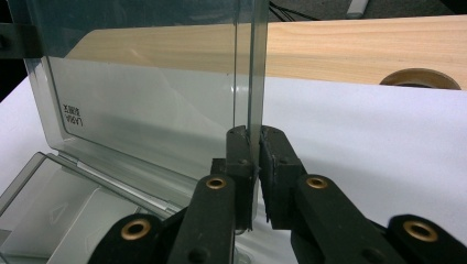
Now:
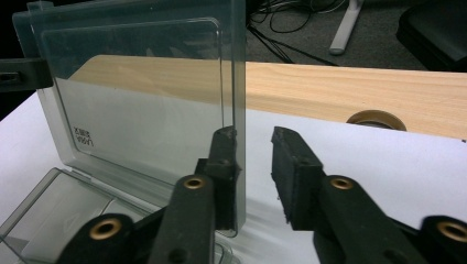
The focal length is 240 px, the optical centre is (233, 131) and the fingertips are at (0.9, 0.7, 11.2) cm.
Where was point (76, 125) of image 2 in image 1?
[65, 102]
